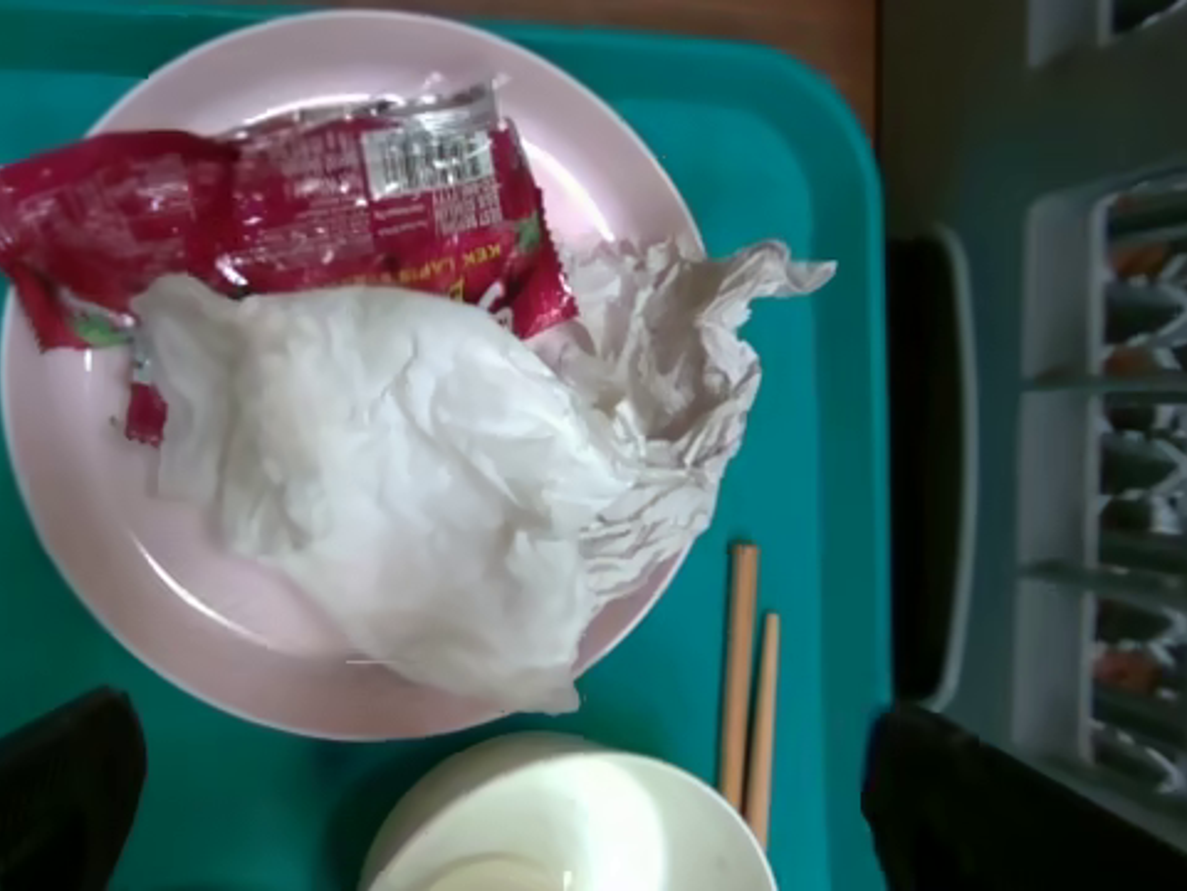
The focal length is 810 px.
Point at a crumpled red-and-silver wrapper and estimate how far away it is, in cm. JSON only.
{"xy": [270, 211], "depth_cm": 19.5}
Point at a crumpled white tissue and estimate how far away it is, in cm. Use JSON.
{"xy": [406, 471], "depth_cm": 18.8}
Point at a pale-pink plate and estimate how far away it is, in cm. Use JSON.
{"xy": [208, 595], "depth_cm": 20.4}
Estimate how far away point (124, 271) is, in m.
0.18
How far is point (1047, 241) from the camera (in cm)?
21.8
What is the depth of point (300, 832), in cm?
22.5
